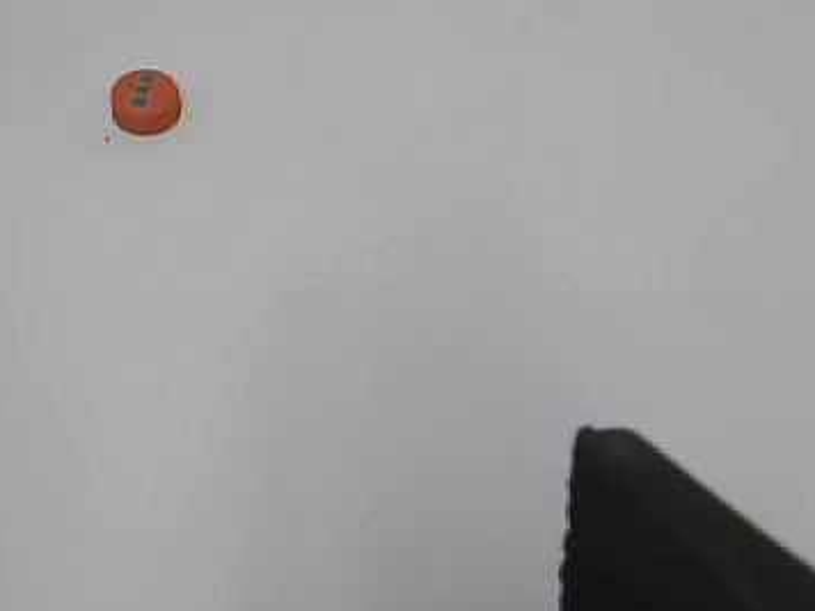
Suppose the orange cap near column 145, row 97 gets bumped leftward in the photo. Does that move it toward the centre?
no
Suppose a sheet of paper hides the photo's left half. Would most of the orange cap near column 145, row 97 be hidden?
yes
